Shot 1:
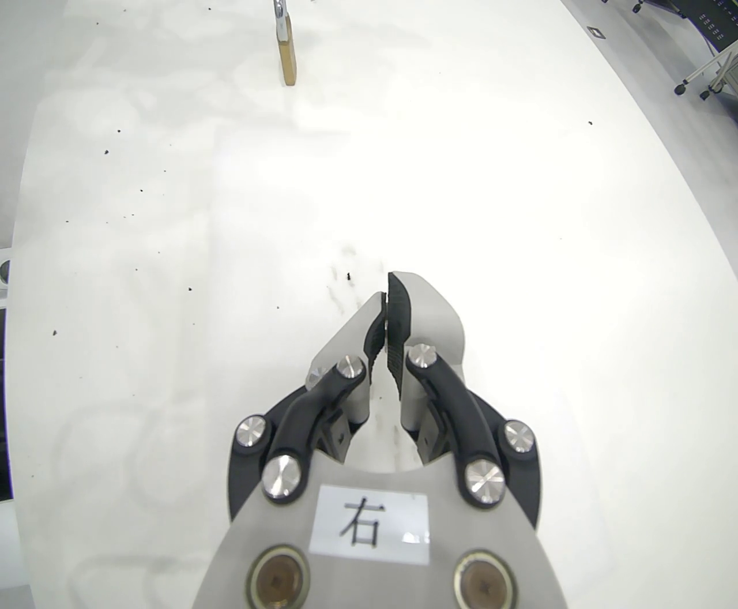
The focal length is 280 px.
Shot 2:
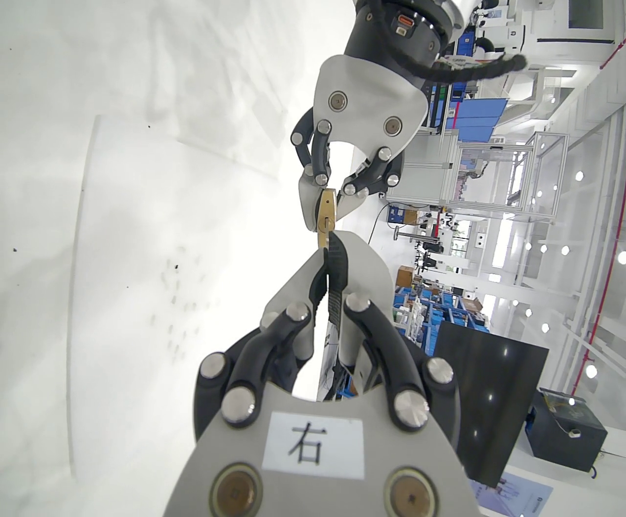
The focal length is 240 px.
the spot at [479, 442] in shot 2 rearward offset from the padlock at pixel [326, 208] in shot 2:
156.1 cm.
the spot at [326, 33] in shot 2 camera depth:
34.6 cm.
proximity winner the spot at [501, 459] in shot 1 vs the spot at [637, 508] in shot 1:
The spot at [501, 459] in shot 1.
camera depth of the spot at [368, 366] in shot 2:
7.8 cm.
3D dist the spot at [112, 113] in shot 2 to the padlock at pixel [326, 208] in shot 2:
17.5 cm.
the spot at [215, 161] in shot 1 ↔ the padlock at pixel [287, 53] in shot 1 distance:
10.3 cm.
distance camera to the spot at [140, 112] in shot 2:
17.1 cm.
